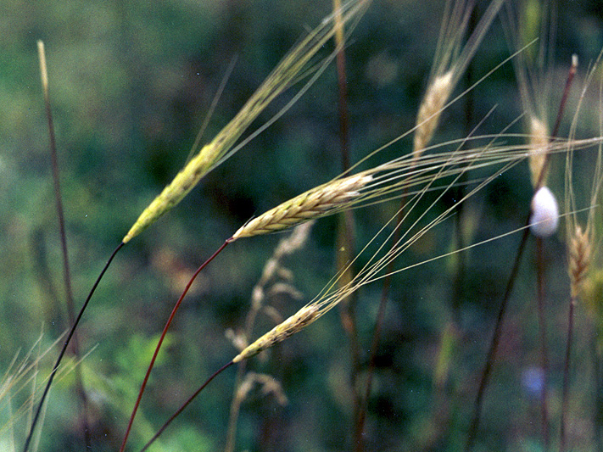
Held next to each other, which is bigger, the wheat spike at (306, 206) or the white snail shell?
the wheat spike
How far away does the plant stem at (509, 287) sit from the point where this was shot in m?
about 0.258 m
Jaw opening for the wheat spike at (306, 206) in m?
about 0.008 m
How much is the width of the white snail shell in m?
about 0.011 m
